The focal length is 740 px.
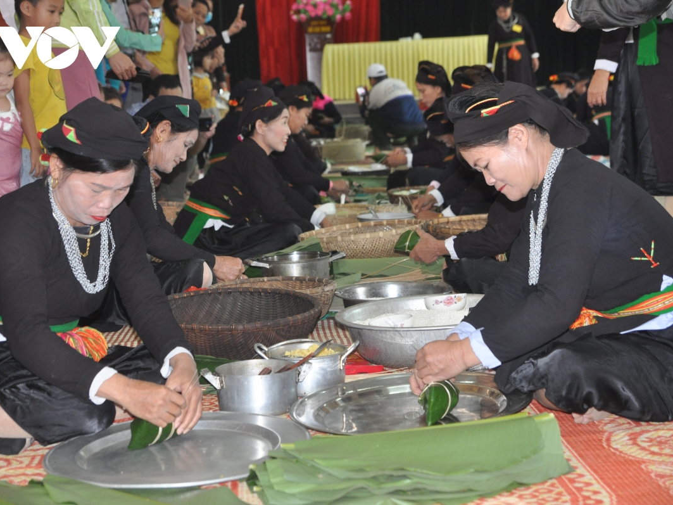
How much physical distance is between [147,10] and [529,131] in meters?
4.15

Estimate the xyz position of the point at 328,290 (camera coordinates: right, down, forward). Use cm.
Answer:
(-3, 12, 240)

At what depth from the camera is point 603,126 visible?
4925 mm

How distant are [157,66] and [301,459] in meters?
4.77

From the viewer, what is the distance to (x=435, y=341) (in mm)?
1669

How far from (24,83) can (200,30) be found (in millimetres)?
3585

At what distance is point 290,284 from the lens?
2612mm

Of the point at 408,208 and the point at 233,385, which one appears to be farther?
the point at 408,208

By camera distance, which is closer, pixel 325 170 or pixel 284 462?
pixel 284 462

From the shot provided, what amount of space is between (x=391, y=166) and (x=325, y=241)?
2888 millimetres

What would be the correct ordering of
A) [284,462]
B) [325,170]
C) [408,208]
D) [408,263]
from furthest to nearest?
[325,170], [408,208], [408,263], [284,462]

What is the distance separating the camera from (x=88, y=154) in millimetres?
1604

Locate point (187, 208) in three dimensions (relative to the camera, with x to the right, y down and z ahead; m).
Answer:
(-0.76, -0.23, 3.77)

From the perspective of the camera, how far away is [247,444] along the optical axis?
1558 millimetres

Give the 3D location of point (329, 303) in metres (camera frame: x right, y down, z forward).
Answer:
(-0.02, 0.17, 2.48)

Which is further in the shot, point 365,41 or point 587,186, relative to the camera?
point 365,41

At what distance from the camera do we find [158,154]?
2867 mm

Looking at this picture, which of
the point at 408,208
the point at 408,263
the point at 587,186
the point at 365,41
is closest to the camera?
the point at 587,186

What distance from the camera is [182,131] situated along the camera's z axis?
112 inches

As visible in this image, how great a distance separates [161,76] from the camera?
190 inches

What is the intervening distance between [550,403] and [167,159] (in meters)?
1.78

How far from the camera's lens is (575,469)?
4.76 feet

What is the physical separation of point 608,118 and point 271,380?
10.9 feet
